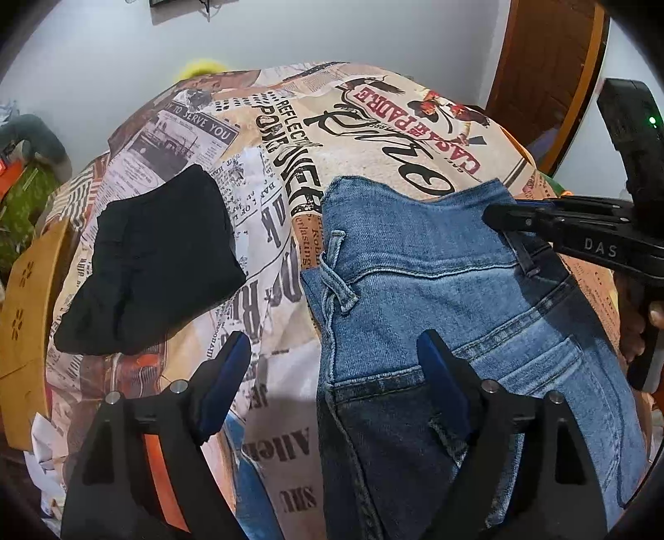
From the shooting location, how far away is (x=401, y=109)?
0.36 meters

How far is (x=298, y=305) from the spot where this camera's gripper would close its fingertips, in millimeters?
46

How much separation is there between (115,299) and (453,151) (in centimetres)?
47.2

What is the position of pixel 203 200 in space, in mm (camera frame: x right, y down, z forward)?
(-149, -77, 257)

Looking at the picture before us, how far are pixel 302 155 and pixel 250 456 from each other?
26.5 centimetres

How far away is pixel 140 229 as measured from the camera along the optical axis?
25.3cm

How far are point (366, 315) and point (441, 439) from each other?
7.0 cm

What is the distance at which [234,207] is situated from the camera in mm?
281

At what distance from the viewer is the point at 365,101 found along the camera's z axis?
14.85 inches

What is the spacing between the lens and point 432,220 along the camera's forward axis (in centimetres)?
15.8

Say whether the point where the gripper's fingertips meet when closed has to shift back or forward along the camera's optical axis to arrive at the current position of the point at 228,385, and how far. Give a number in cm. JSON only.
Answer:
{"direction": "back", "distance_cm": 5.4}

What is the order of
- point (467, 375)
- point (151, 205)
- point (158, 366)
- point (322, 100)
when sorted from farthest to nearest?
point (322, 100)
point (151, 205)
point (158, 366)
point (467, 375)

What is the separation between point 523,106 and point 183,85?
7.015 feet

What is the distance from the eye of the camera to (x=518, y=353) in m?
0.11

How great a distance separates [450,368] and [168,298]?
238mm

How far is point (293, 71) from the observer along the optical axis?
437 mm

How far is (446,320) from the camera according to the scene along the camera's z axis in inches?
4.75

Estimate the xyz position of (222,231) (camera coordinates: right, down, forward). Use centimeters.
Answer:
(-10.7, -3.5, 22.7)

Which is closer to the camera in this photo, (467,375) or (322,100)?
(467,375)

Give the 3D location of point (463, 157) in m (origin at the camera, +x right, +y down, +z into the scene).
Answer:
(0.188, -0.160, 0.311)

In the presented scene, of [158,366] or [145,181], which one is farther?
[145,181]

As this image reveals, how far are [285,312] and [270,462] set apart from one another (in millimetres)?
98

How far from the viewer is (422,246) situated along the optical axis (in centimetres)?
14.1

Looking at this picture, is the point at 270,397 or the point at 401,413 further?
the point at 270,397

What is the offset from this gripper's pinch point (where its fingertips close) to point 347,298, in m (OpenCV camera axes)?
(0.007, -0.019, -0.004)

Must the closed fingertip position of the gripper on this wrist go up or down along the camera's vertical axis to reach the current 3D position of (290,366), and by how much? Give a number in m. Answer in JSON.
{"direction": "down", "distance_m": 0.025}

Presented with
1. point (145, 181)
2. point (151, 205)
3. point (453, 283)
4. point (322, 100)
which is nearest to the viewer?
point (453, 283)
